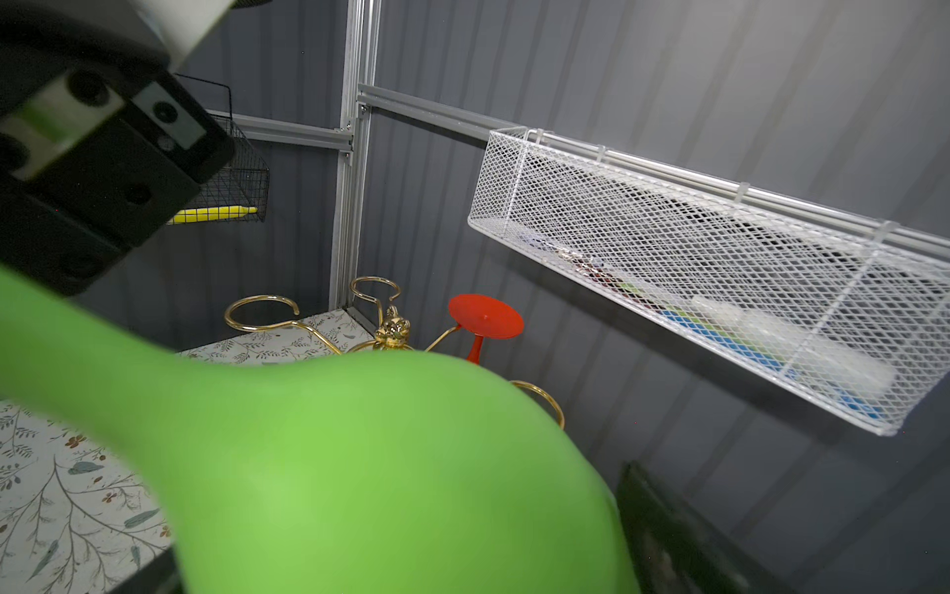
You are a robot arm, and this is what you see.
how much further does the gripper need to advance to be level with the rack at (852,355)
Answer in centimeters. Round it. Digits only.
13

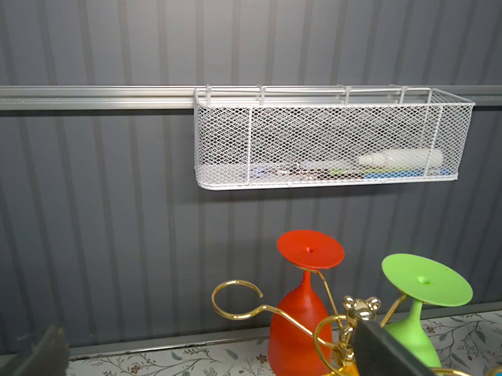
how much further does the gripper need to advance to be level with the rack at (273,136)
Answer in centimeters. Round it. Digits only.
30

